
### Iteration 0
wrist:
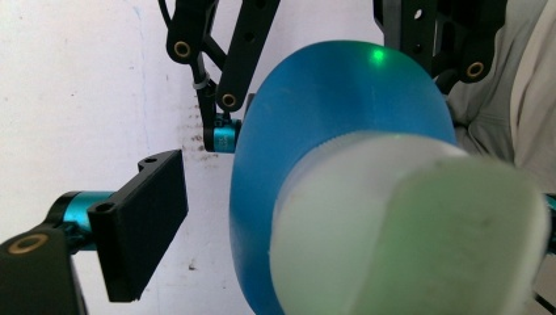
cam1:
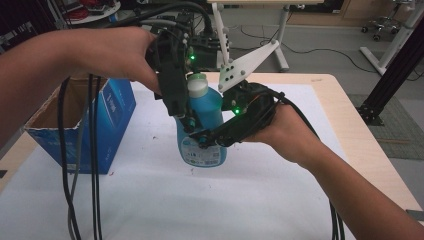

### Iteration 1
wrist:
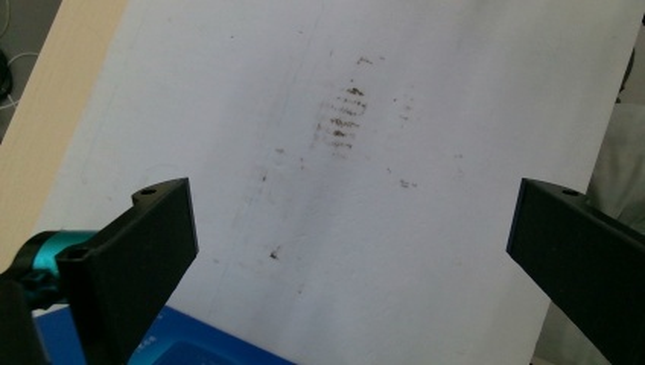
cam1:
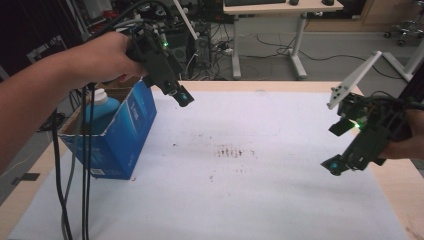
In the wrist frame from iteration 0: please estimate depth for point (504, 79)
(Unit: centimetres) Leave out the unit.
39.8
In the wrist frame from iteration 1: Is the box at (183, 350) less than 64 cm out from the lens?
yep
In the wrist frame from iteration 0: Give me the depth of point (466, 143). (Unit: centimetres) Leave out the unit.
46.5
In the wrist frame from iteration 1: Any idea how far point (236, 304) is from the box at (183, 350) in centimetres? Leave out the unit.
6.1
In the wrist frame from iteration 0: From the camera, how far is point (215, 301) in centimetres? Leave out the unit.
32.3
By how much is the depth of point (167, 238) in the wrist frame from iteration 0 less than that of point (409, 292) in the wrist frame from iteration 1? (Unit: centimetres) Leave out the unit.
20.6
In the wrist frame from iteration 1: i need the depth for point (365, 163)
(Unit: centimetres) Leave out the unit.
32.4
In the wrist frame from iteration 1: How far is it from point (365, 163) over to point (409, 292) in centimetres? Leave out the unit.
13.0
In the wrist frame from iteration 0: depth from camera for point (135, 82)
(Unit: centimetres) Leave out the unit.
30.3
